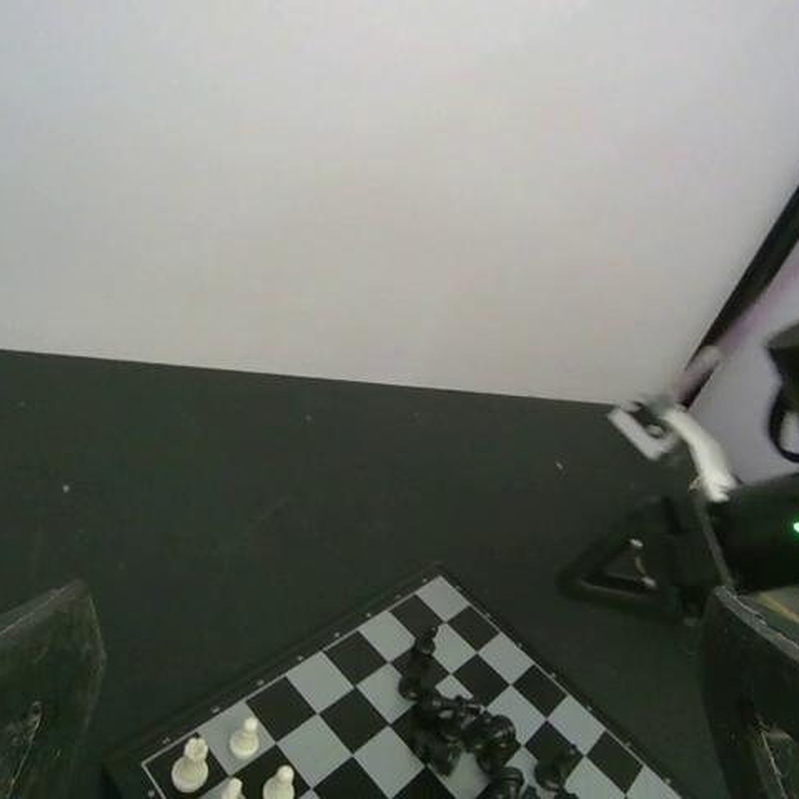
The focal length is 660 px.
How far does the board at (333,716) sit to either side of the jaws?
(a) left: 4.2 centimeters
(b) right: 4.2 centimeters
-> a
Need the left-right offset of the black chessman at (411,683) wrt the fingertips.
-> right: 0.5 centimeters
Determine if the pawn at (245,739) is positioned left of the end effector.
(a) No
(b) Yes
-> b
find the forward offset of the pawn at (245,739) from the fingertips along the gripper's pointing direction
(a) 23.7 centimeters
(b) 34.1 centimeters
(c) 16.5 centimeters
-> c
